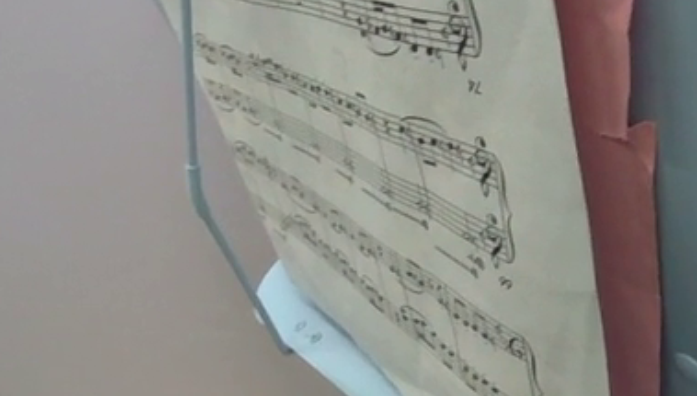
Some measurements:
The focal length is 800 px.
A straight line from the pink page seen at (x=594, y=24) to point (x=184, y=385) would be six hundred ninety-eight millimetres long.
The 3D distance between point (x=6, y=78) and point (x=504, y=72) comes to five hundred fifty-eight millimetres.
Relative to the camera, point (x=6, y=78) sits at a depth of six hundred seven millimetres.
